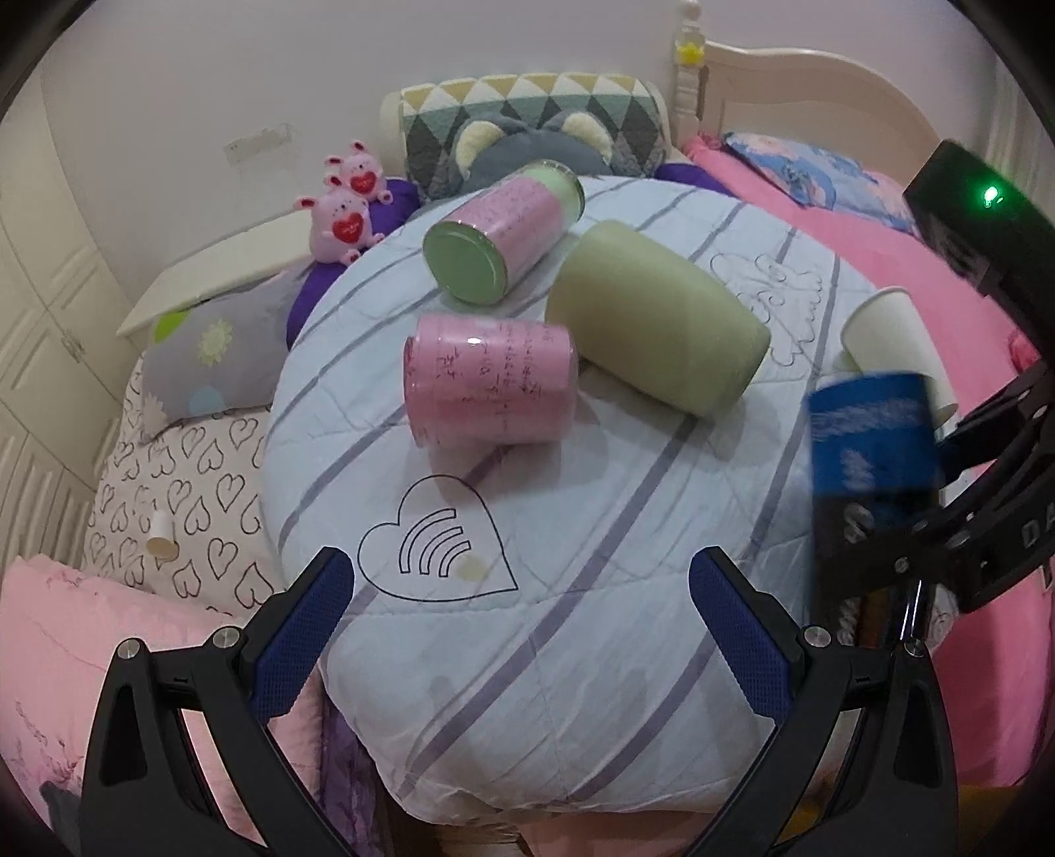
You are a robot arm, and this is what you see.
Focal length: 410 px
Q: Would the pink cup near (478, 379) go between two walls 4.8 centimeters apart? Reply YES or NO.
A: NO
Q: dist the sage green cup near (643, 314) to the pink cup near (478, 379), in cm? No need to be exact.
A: Around 8 centimeters.
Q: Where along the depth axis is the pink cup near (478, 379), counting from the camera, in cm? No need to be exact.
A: I'd say 16 centimeters.
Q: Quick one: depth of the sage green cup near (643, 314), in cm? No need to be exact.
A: Somewhere near 18 centimeters.
